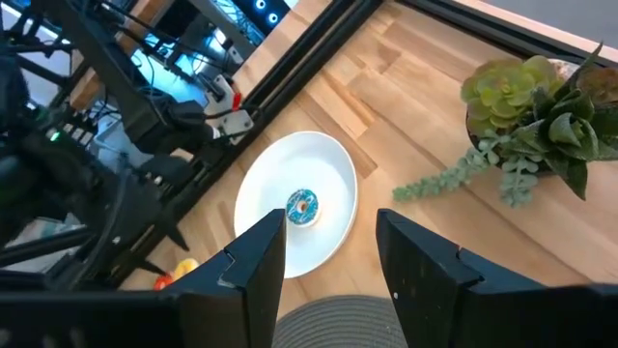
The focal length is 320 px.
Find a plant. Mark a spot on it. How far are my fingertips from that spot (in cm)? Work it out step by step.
Where the fingertips would meet: pixel (337, 227), depth ≈ 10.9 cm
Plant: pixel (558, 134), depth ≈ 19.4 cm
Ahead = object depth - fingertip depth = 19.4 - 10.9 = 8.5 cm
Right of the fingertips ≈ 14.7 cm
Down from the fingertips ≈ -4.3 cm
Distance = √(ahead² + right² + down²) = √(8.5² + 14.7² + (-4.3)²) = 17.5 cm
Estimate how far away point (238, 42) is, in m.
1.450
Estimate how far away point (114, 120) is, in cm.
152.1
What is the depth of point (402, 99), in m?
0.388
